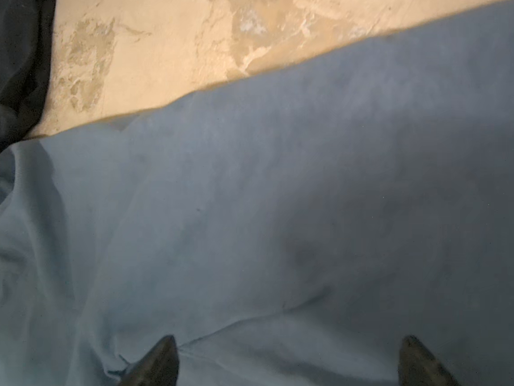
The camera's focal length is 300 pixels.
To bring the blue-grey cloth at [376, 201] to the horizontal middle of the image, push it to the left.
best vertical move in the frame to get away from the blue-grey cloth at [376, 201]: down
